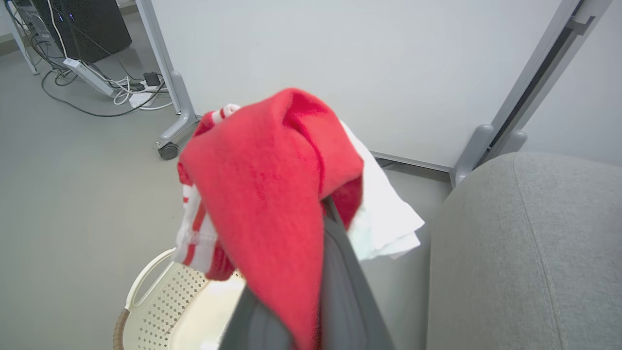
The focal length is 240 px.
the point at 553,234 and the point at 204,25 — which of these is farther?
the point at 204,25

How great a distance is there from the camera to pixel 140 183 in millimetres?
747

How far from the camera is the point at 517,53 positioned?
472mm

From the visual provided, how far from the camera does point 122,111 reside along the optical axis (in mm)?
1055

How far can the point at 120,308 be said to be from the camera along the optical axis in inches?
19.42

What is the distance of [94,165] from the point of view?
0.804 metres

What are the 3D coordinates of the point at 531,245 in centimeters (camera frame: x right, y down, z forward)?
(24.7, 8.0, 25.1)

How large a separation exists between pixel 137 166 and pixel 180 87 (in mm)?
310

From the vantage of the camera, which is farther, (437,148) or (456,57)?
(437,148)

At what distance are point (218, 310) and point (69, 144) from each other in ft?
3.067

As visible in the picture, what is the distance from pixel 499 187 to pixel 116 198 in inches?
37.14

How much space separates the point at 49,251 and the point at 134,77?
116.3 centimetres

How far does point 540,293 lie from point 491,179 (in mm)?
189

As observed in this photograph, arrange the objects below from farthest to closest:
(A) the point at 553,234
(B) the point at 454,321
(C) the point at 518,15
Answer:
(C) the point at 518,15
(B) the point at 454,321
(A) the point at 553,234

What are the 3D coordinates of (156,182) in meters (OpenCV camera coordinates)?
(-0.490, 0.029, 0.751)

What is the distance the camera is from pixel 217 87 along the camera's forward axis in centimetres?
77.8

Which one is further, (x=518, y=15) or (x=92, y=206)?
(x=92, y=206)

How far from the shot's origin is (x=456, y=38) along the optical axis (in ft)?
1.607

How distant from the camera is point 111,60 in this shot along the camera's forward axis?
5.047 feet

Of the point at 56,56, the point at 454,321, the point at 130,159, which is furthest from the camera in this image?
the point at 56,56

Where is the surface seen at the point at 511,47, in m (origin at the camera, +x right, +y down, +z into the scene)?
(0.420, -0.261, 0.468)

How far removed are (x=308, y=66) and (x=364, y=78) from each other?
152 millimetres

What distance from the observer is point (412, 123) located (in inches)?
25.64
